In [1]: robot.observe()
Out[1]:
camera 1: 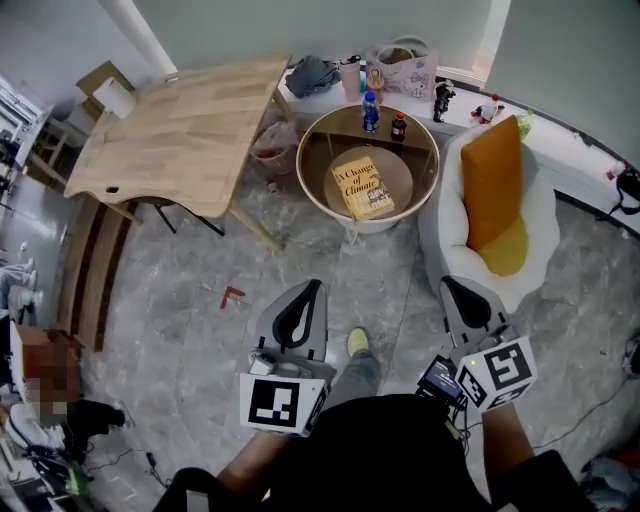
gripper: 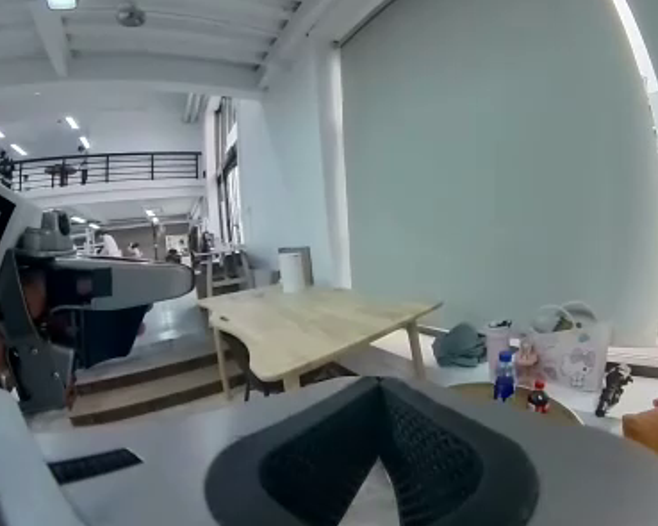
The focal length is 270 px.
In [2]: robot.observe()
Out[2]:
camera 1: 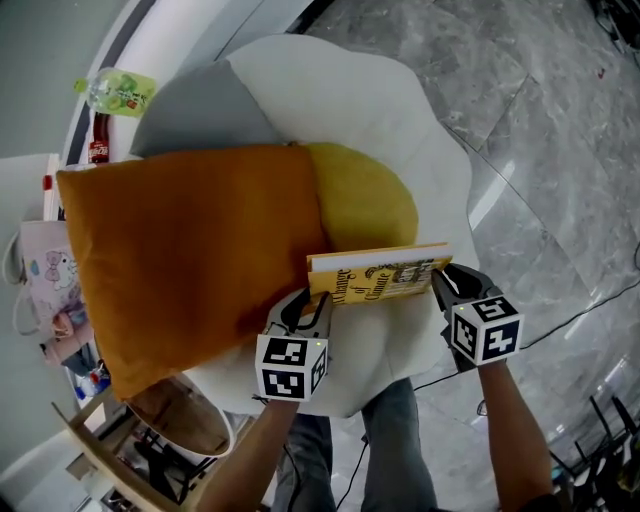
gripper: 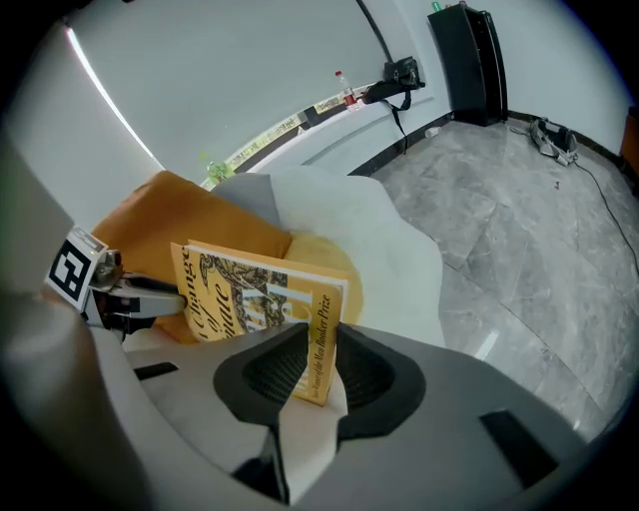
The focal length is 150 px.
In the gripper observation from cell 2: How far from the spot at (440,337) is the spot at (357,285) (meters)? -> 0.17 m
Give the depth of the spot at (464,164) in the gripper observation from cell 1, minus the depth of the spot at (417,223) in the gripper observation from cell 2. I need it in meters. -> 0.61 m
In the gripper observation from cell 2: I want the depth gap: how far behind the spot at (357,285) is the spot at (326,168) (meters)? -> 0.44 m
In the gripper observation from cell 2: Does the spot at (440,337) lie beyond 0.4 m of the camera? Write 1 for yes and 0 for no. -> 0
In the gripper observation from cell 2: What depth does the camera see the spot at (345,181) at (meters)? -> 0.40 m
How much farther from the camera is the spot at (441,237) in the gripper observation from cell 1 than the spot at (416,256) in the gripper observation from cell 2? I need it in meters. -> 1.06 m
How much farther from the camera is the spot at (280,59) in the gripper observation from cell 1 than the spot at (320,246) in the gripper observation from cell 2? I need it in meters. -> 1.80 m
